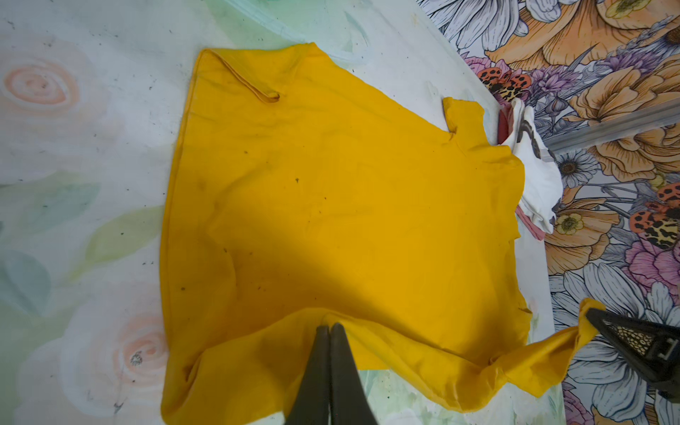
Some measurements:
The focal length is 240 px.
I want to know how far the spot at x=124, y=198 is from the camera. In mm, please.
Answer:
It's about 167 mm away.
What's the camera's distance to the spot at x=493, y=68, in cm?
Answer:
60 cm from the camera.
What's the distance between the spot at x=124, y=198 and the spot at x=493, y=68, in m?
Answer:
~0.78 m
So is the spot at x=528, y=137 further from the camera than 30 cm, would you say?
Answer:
yes
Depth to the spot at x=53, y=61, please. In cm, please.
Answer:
Roughly 16 cm.
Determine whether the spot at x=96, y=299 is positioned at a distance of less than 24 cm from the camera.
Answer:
yes
